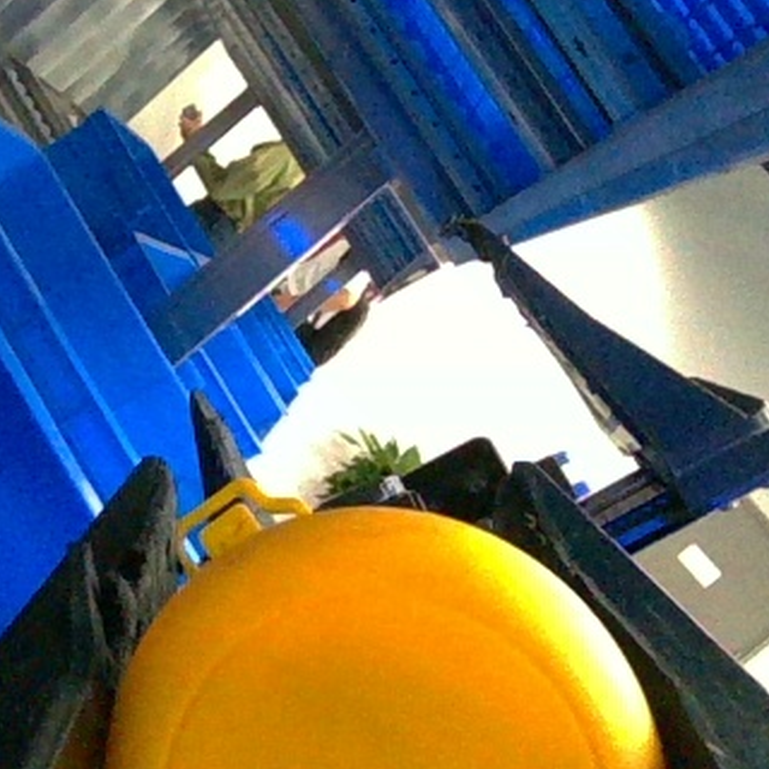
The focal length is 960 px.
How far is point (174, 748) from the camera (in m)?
0.064
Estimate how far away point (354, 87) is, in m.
0.902
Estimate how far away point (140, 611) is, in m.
0.077
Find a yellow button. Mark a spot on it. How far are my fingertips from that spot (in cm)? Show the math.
Where the fingertips would meet: pixel (326, 488), depth ≈ 10.2 cm
Yellow button: pixel (388, 690), depth ≈ 6.3 cm
Ahead = object depth - fingertip depth = 6.3 - 10.2 = -3.9 cm
Right of the fingertips ≈ 0.1 cm
Down from the fingertips ≈ 0.5 cm
Straight-line distance = √(ahead² + right² + down²) = √((-3.9)² + 0.1² + 0.5²) = 3.9 cm
